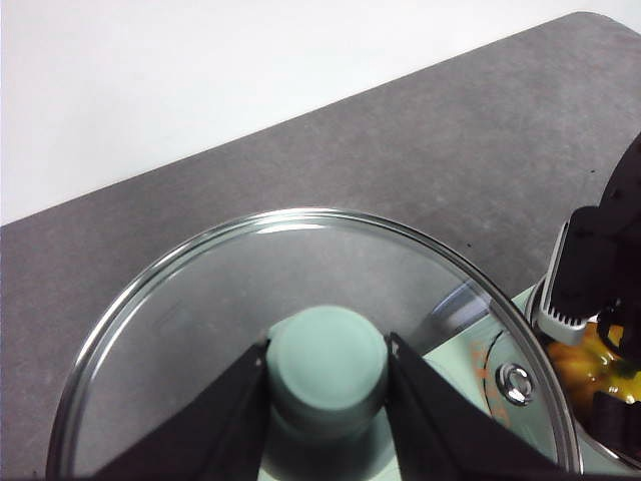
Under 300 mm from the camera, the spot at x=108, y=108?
no
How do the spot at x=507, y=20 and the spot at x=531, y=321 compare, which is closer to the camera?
the spot at x=531, y=321
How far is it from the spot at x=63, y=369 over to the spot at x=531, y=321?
393 mm
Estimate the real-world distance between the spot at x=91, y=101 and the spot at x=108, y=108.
18 mm
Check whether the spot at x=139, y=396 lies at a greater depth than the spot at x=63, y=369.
no
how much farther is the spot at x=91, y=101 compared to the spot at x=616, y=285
183 mm
